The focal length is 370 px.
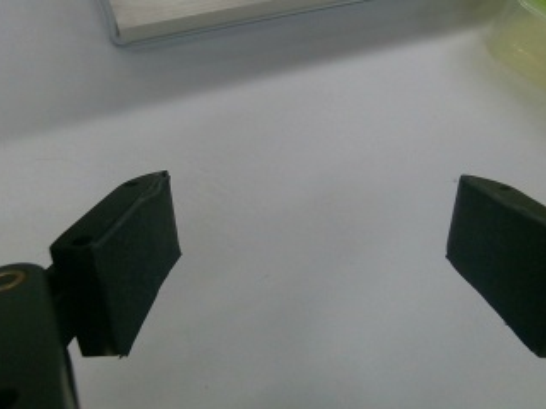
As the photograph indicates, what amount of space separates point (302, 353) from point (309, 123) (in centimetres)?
12.5

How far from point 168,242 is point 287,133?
12.5 cm

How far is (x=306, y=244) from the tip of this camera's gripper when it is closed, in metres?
0.07

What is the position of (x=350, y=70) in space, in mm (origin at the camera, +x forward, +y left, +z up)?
(236, -50, 86)

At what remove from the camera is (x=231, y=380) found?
15.2cm

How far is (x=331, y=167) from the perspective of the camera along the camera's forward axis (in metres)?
0.20

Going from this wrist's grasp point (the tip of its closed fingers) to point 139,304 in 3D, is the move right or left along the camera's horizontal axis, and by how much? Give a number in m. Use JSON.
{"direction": "left", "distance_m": 0.045}

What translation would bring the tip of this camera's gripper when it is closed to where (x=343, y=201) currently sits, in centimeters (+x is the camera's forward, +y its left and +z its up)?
(8.4, -2.3, 0.3)

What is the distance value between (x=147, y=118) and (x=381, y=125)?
0.440 feet

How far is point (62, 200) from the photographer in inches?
7.03

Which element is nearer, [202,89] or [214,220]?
[214,220]

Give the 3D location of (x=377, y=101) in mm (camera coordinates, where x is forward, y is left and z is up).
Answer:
(228, -65, 64)

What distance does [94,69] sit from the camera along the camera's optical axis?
214mm

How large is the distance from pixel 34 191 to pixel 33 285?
0.13 metres

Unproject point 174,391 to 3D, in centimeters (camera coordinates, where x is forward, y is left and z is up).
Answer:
(14.9, 3.9, -7.5)

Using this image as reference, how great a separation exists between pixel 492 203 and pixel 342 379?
10.5 centimetres

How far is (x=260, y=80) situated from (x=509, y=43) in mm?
179

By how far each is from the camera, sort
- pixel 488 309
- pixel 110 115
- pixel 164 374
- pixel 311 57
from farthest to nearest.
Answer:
1. pixel 311 57
2. pixel 110 115
3. pixel 488 309
4. pixel 164 374

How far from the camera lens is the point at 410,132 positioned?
220 millimetres

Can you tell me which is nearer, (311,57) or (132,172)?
(132,172)

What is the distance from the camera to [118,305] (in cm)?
7.8

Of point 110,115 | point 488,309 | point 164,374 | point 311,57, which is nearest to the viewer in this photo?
point 164,374

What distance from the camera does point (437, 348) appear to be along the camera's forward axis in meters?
0.17

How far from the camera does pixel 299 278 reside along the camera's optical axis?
17.4 cm

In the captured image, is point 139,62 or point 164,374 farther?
point 139,62

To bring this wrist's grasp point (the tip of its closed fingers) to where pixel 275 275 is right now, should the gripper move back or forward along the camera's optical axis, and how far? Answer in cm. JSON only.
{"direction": "forward", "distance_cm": 6.3}

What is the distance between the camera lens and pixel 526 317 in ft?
0.26
